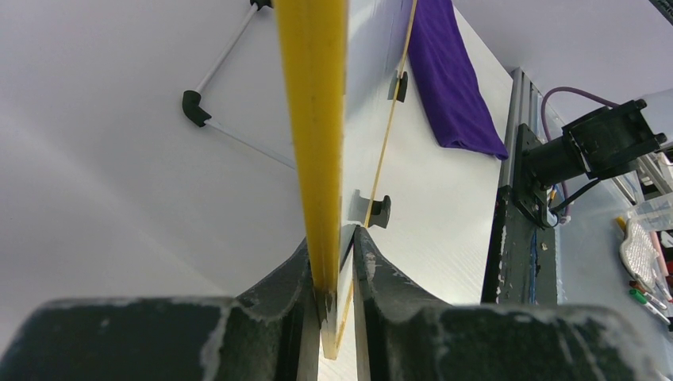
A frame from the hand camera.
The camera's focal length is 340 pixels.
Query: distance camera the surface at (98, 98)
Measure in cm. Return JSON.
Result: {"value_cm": 19.9}
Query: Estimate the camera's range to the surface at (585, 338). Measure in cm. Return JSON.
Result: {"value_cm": 3.2}
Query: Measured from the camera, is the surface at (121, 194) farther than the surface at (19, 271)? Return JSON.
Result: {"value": true}
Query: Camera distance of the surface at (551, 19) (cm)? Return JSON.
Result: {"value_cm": 64.1}
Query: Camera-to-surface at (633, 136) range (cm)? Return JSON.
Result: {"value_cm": 41.3}
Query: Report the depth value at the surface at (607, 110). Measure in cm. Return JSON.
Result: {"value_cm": 42.9}
